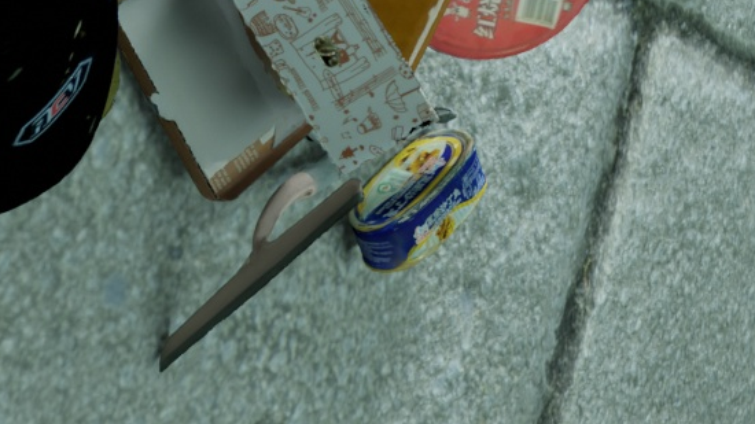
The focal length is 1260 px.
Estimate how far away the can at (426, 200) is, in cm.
109.3
